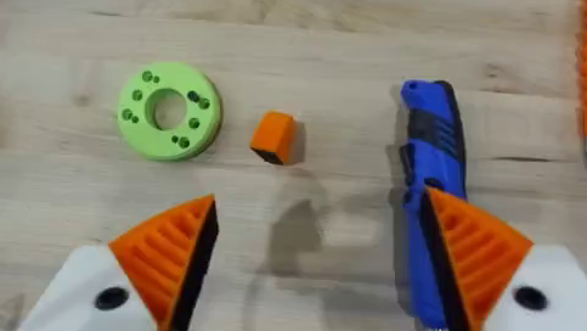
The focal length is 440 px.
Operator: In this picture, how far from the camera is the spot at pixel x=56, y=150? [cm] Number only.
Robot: 42.2
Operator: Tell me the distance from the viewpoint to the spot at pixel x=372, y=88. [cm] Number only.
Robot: 40.7
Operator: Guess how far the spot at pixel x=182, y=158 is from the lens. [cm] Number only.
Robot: 40.7
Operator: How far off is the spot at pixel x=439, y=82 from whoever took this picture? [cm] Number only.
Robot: 37.1
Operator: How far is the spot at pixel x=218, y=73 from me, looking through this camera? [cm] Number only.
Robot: 41.9
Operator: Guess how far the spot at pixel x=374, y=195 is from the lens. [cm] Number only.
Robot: 39.5
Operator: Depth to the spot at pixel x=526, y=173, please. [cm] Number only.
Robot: 38.8
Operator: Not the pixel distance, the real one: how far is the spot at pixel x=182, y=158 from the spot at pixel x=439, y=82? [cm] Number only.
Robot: 23.4
